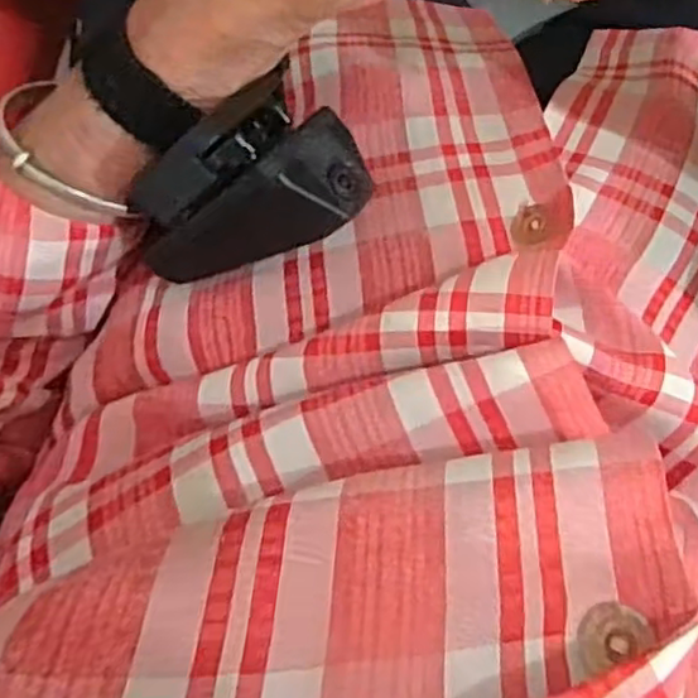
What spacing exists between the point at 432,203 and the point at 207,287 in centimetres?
7.3

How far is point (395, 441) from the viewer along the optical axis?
0.20m

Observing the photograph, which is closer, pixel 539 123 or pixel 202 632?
pixel 202 632

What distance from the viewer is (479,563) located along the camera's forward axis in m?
0.17

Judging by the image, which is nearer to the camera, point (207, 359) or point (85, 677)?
point (85, 677)

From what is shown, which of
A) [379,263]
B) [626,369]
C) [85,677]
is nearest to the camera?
[85,677]

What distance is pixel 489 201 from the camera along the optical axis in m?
0.23

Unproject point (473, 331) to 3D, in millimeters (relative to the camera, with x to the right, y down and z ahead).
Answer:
(33, -5, 210)

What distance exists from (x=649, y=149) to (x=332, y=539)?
0.509 feet

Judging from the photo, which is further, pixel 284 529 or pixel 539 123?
pixel 539 123

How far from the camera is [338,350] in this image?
0.720 ft

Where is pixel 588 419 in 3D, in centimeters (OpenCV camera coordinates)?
(6.0, 1.8, 19.9)

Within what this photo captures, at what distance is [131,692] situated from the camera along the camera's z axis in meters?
0.16

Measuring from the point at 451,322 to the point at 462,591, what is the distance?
69mm

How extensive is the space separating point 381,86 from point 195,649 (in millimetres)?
175

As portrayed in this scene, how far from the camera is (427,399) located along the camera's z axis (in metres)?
0.20

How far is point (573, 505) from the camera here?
167 millimetres

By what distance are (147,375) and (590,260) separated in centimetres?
13.5

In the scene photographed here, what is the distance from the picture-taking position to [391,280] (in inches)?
9.19

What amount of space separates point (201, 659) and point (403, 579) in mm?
37

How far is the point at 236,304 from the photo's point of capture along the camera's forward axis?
0.25 meters

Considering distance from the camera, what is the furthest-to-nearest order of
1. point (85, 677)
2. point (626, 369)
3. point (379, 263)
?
point (379, 263), point (626, 369), point (85, 677)

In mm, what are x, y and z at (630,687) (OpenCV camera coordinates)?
(48, 55, 141)
